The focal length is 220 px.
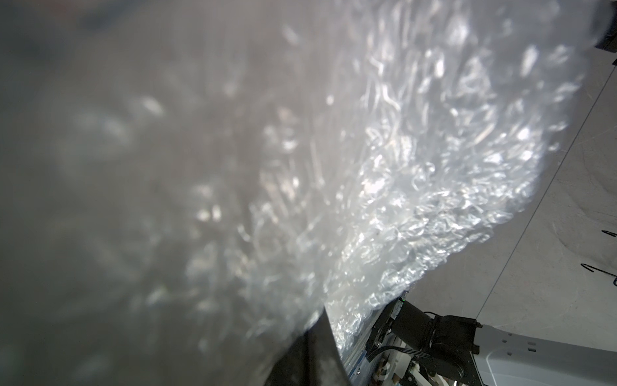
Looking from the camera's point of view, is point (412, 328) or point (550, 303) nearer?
point (412, 328)

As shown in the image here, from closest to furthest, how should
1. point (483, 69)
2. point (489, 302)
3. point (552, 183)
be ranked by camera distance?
point (483, 69)
point (552, 183)
point (489, 302)

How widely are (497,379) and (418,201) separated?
0.43 meters

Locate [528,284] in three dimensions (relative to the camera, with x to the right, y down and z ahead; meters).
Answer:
(0.545, 0.212, 0.555)

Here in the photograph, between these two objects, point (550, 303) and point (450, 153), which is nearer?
point (450, 153)

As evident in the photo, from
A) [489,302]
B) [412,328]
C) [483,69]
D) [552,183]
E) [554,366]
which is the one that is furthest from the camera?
[489,302]

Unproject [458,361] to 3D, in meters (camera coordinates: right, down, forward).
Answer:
(0.238, 0.249, 0.357)

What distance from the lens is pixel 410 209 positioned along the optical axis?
0.08 meters

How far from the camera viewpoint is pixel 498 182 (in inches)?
3.27

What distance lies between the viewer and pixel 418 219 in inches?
3.41

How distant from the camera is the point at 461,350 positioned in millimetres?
353

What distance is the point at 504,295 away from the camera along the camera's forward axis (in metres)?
0.58

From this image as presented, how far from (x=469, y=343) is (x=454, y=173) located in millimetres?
406

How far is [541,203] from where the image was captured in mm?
529

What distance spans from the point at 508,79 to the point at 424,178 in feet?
0.11

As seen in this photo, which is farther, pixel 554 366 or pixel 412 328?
pixel 412 328

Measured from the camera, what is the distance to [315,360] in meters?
0.07

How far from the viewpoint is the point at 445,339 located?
372mm

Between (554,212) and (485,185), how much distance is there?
0.67 m

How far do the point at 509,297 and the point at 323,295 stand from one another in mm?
745

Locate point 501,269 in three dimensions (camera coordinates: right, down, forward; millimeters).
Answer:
(497, 185, 577)

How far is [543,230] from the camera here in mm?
533

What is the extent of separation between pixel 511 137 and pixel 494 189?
0.80 inches
